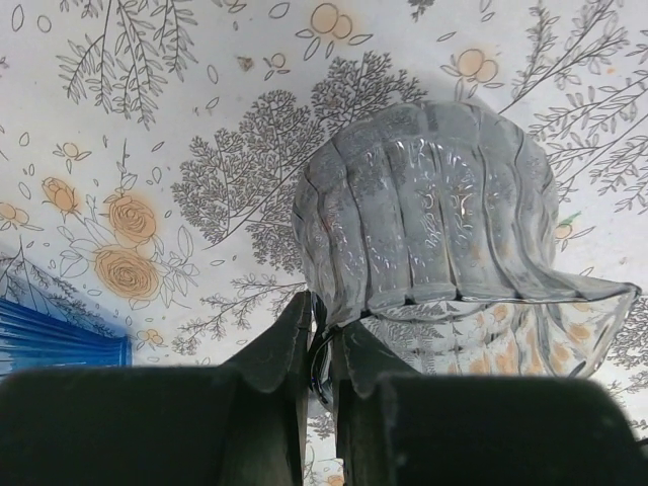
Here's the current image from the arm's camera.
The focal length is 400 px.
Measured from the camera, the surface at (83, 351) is 25.0 centimetres away.
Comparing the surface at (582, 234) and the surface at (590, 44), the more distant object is the surface at (582, 234).
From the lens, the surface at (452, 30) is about 15.0 centimetres away.
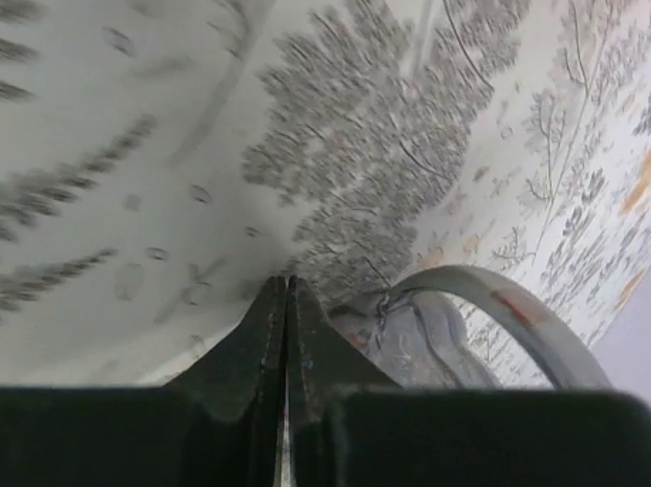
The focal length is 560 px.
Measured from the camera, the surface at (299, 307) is 11.6 centimetres away.
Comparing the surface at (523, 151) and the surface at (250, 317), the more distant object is the surface at (523, 151).
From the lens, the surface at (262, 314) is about 11.1 centimetres away.
